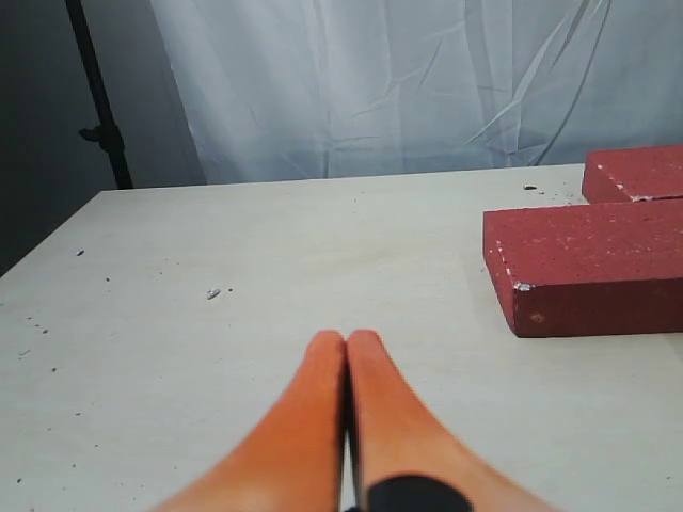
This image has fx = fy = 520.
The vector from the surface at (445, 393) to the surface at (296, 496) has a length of 0.323 m.
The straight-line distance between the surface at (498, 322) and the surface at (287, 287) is 0.191 m.
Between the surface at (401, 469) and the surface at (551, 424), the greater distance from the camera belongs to the surface at (551, 424).
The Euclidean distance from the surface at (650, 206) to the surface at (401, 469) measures 0.470 m.
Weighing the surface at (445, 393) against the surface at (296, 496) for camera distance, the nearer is the surface at (296, 496).
